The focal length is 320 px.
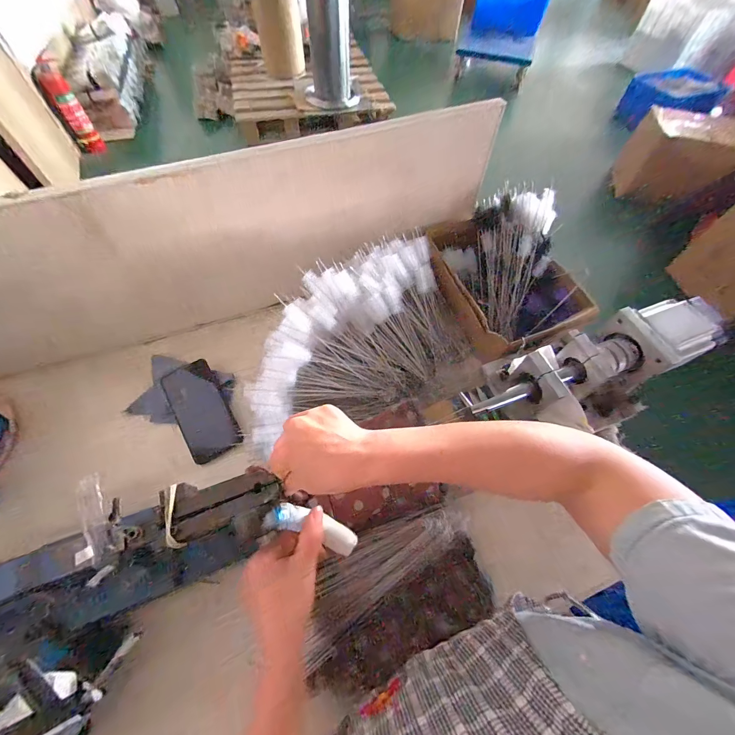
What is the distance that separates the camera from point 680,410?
394mm

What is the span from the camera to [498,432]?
0.274 m

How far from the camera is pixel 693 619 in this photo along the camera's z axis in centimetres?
18.1

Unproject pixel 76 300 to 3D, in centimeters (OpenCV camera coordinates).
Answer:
(-45.0, -10.4, 49.7)

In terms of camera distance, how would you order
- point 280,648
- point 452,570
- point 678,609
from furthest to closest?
1. point 452,570
2. point 280,648
3. point 678,609

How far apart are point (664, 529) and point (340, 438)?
231mm

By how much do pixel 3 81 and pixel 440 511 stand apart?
110.48 inches

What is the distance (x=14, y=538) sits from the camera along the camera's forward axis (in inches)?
18.86

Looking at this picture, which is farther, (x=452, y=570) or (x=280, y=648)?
(x=452, y=570)

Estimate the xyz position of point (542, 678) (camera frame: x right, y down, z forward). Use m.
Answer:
(0.116, 0.205, 0.212)

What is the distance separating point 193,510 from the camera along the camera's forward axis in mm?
329

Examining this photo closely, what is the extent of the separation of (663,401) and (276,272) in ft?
2.099

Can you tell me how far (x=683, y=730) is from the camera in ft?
0.527

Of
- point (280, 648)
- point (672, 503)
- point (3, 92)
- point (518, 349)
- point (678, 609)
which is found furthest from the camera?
point (3, 92)

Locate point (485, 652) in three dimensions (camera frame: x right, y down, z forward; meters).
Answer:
(0.093, 0.226, 0.254)

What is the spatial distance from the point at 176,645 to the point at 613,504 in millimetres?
525

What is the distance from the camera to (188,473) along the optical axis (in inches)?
18.88

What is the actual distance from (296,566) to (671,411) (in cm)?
47.9

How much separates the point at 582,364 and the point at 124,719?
68.0cm

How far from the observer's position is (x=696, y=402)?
380 millimetres

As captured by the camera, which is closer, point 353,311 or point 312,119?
point 353,311

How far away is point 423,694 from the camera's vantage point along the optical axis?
0.805ft

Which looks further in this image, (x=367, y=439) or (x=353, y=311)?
(x=353, y=311)
